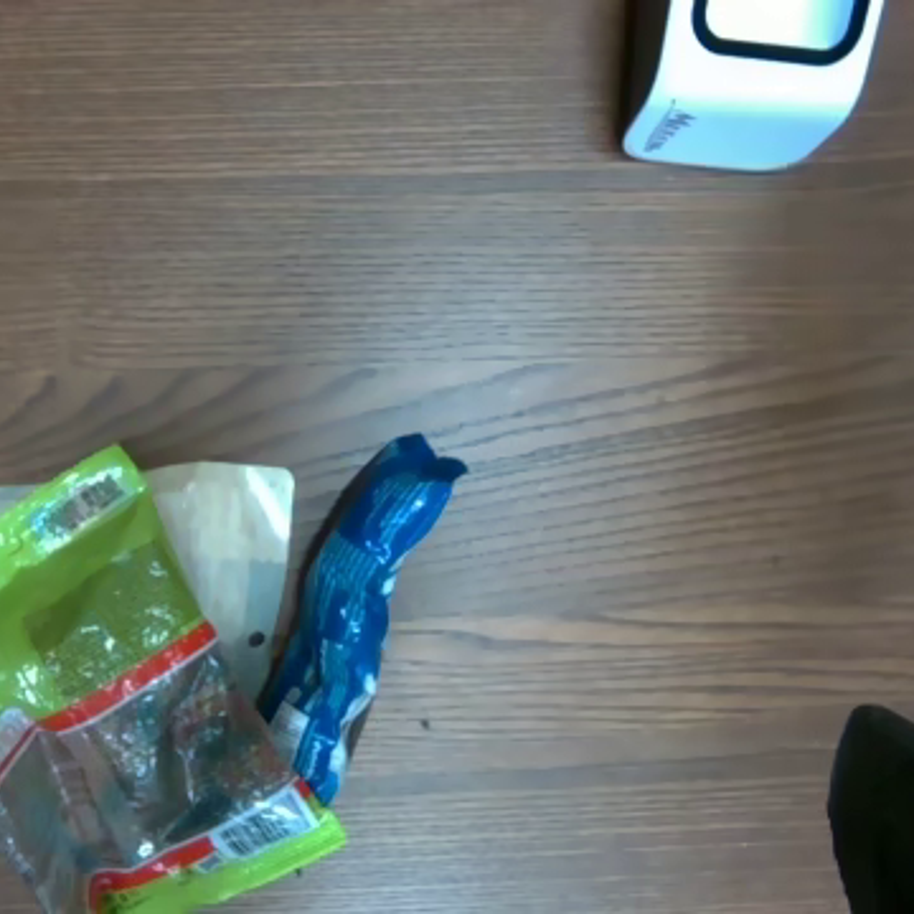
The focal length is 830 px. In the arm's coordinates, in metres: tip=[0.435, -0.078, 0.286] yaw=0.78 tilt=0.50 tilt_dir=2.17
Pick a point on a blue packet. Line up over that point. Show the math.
Blue packet: at (394, 498)
Where the gripper would land: (325, 557)
Offset right in the image ≈ 0.028 m
Offset up in the image ≈ 0.026 m
Image right, in the arm's axes = (cos(yaw), sin(yaw)) = (cos(0.78), sin(0.78)) = (0.711, 0.703)
Image up, in the arm's axes = (-sin(yaw), cos(yaw)) = (-0.703, 0.711)
Move = offset right × image right + offset up × image up = 0.028 × (0.711, 0.703) + 0.026 × (-0.703, 0.711) = (0.002, 0.038) m
Goal = tip + move = (0.435, -0.078) + (0.002, 0.038) = (0.437, -0.040) m
Length of the move = √(0.002² + 0.038²) = 0.038 m
Already lined up (within 0.02 m)? 0.038 ≥ 0.02, so no
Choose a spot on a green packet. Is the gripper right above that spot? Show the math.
Green packet: at (140, 803)
Where the gripper would land: (325, 557)
Offset right in the image ≈ -0.072 m
Offset up in the image ≈ -0.092 m
Image right, in the arm's axes = (cos(yaw), sin(yaw)) = (cos(0.78), sin(0.78)) = (0.711, 0.703)
Image up, in the arm's axes = (-sin(yaw), cos(yaw)) = (-0.703, 0.711)
Move = offset right × image right + offset up × image up = -0.072 × (0.711, 0.703) + (-0.092) × (-0.703, 0.711) = (0.013, -0.116) m
Goal = tip + move = (0.435, -0.078) + (0.013, -0.116) = (0.448, -0.194) m
Length of the move = √(0.013² + (-0.116)²) = 0.117 m
Lined up (within 0.02 m)? 0.117 ≥ 0.02, so no
